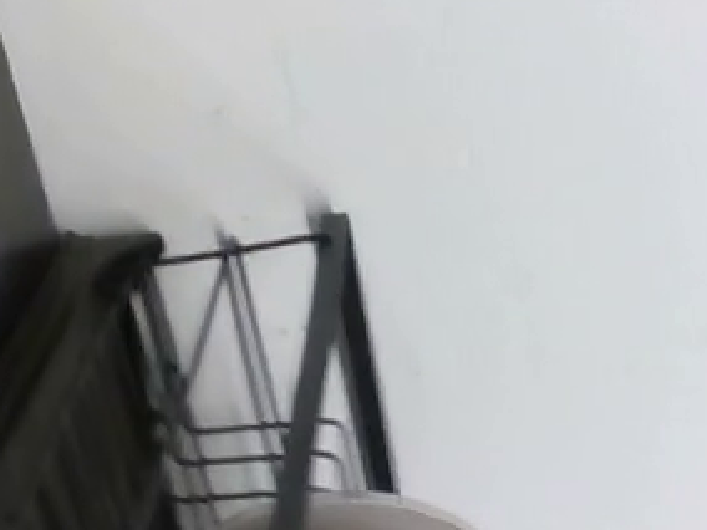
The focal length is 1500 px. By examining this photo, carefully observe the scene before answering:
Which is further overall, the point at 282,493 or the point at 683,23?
the point at 683,23

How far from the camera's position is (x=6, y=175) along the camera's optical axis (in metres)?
0.652

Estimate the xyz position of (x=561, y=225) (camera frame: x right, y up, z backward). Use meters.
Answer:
(0.098, 0.019, -0.703)

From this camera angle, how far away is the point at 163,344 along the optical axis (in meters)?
0.732

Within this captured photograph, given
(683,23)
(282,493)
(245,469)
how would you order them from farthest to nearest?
(245,469) → (683,23) → (282,493)

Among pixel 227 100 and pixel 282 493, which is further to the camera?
pixel 227 100

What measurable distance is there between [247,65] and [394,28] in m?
0.069

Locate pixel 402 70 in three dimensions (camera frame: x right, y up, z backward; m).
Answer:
(0.022, 0.088, -0.680)

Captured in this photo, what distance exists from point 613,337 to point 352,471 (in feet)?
0.495

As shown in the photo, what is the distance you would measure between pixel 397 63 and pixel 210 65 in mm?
84

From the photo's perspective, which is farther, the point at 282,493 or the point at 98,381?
the point at 98,381

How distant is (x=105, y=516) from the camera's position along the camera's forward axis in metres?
0.671

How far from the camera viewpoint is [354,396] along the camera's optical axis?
0.735 metres

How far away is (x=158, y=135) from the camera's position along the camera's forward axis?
0.696 m

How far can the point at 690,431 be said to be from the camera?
73.9 cm

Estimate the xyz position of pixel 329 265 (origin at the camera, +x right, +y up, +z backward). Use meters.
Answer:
(-0.011, 0.000, -0.682)

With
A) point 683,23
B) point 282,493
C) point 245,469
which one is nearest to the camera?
point 282,493

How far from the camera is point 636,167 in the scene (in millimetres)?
691

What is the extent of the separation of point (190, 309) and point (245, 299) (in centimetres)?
2.7

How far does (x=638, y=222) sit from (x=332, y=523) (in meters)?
0.209

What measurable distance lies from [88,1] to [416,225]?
0.179m

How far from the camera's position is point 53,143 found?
0.698 m

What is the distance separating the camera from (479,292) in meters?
0.718
